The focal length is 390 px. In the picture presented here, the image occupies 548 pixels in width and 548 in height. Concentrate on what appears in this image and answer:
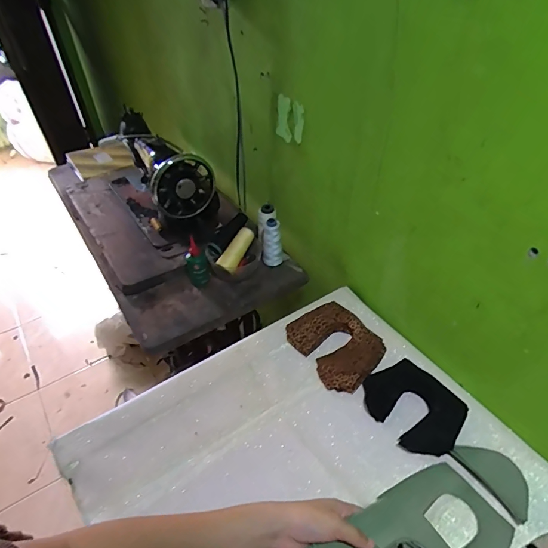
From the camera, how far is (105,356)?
157.1 cm

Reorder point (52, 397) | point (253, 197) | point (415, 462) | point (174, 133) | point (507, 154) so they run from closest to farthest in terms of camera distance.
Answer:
point (507, 154) < point (415, 462) < point (253, 197) < point (174, 133) < point (52, 397)

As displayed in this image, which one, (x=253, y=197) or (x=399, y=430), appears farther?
(x=253, y=197)

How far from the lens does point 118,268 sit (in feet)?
3.00

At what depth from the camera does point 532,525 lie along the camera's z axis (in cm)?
48.9

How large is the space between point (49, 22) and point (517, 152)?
83.35 inches

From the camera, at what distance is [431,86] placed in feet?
1.71

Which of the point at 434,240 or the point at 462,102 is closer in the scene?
the point at 462,102

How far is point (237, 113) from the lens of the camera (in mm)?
893

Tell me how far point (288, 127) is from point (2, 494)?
138.5cm

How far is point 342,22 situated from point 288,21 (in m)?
0.16

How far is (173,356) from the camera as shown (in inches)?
43.14

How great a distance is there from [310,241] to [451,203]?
40.2cm

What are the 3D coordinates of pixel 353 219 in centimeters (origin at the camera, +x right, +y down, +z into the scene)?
(15.4, -10.2, 75.5)

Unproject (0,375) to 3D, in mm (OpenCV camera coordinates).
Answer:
(-1076, 404, 1520)

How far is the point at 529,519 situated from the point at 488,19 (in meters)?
0.62

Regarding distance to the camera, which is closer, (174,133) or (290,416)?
(290,416)

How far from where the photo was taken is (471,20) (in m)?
0.45

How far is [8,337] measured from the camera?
165.2 centimetres

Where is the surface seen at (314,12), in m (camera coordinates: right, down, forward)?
(0.065, -0.409, 0.646)

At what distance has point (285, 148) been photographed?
0.86 meters

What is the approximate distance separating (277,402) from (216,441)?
11.9 centimetres

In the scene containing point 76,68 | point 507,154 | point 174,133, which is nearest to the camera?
point 507,154
